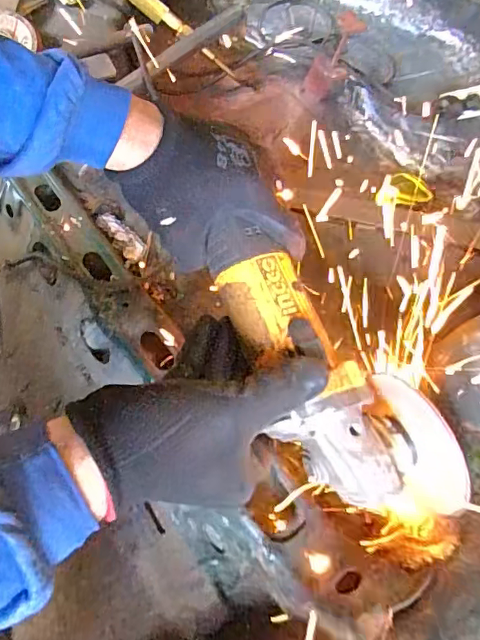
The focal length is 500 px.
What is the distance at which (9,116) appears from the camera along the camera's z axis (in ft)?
0.919

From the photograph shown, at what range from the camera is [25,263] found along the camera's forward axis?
53.7 cm

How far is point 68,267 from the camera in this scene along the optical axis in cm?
47.3

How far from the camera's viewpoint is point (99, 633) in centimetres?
57.3

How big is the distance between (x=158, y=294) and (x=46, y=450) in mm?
227

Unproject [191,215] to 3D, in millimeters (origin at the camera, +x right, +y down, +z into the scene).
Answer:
(-37, -78, 352)

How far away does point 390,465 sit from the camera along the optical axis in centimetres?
37.5

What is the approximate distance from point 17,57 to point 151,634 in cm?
52.9

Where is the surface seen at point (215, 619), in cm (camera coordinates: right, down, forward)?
(-3.6, 23.6, 52.0)

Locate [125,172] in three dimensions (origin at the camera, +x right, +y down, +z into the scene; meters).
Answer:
(-0.080, -0.103, 0.324)

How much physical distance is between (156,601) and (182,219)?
37.8 centimetres

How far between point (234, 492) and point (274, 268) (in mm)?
146

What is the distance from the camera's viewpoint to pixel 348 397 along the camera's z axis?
1.200ft

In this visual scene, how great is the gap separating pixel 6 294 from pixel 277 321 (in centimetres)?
37.4

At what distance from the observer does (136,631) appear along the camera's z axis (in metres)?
0.561

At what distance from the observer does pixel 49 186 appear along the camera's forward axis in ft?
1.638

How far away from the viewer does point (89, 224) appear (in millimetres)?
498
